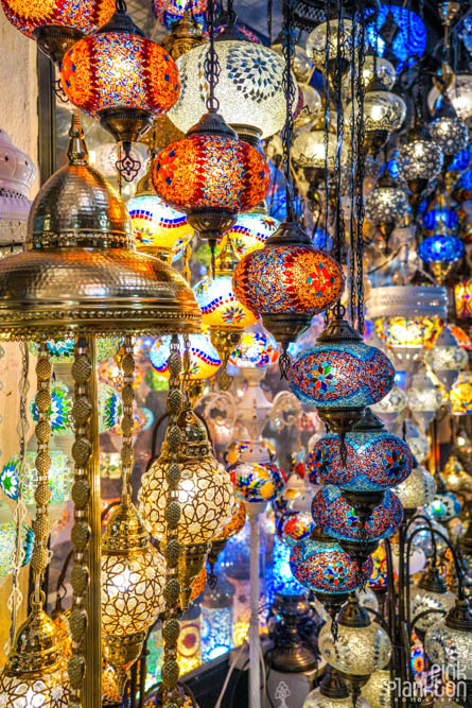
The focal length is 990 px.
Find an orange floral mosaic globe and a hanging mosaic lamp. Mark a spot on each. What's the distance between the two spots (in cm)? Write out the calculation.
Orange floral mosaic globe: pixel (120, 74), depth ≈ 145.8 cm
Hanging mosaic lamp: pixel (191, 497), depth ≈ 164.9 cm
Offset across the image ≈ 65.5 cm
Depth offset = 164.9 − 145.8 = 19.1 cm
Total distance = √(offset across the image² + depth offset²) = √(65.5² + 19.1²) = 68.2 cm
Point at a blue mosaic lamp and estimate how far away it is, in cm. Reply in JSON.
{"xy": [327, 570], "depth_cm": 179.2}
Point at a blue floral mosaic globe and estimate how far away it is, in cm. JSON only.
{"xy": [341, 375], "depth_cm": 158.5}
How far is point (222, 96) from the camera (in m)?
1.63
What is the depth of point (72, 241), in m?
1.31
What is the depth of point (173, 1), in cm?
199.2
